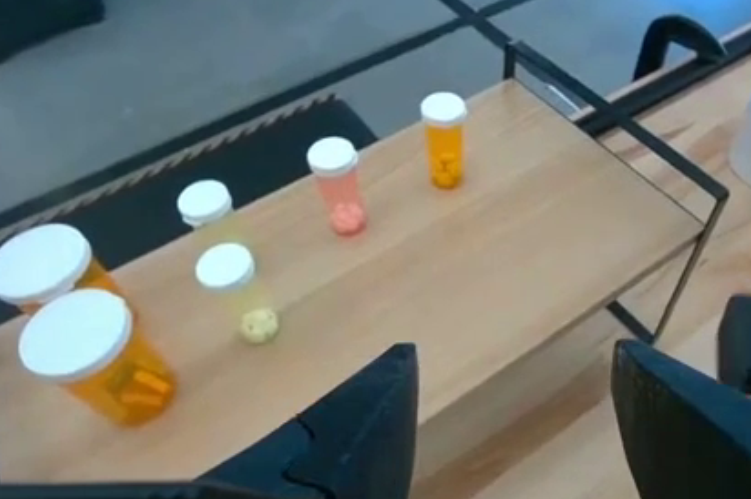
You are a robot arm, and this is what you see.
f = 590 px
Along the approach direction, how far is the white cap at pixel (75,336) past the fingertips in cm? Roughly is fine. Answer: 14
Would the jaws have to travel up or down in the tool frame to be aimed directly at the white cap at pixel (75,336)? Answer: down
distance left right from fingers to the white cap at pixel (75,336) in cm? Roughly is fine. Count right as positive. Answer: -18
